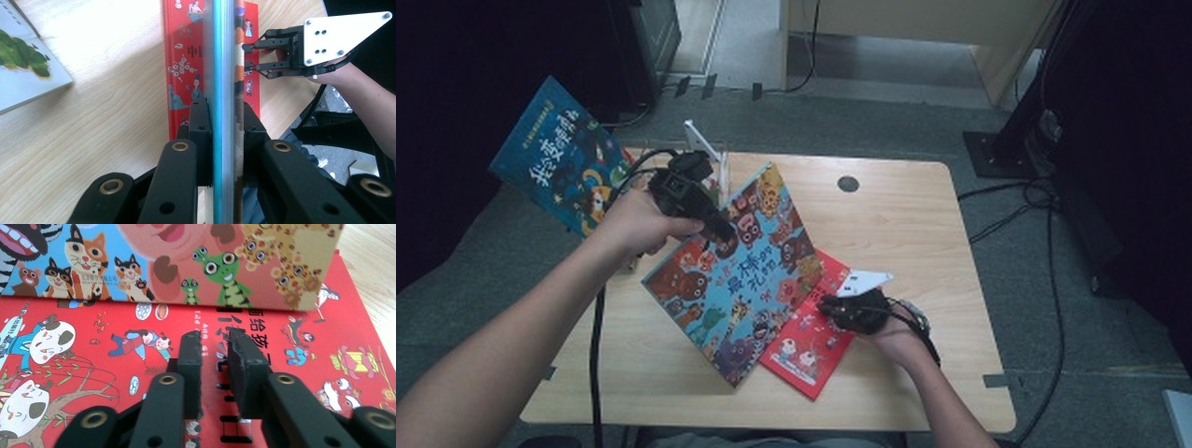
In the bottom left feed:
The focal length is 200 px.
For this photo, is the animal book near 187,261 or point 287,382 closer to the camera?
Point 287,382.
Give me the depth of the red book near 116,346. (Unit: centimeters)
11.9 cm.
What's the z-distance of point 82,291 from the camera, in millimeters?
129 mm.
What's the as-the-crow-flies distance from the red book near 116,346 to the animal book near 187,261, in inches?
2.5 in.
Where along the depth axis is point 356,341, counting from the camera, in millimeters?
121 mm.
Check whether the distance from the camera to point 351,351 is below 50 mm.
No.
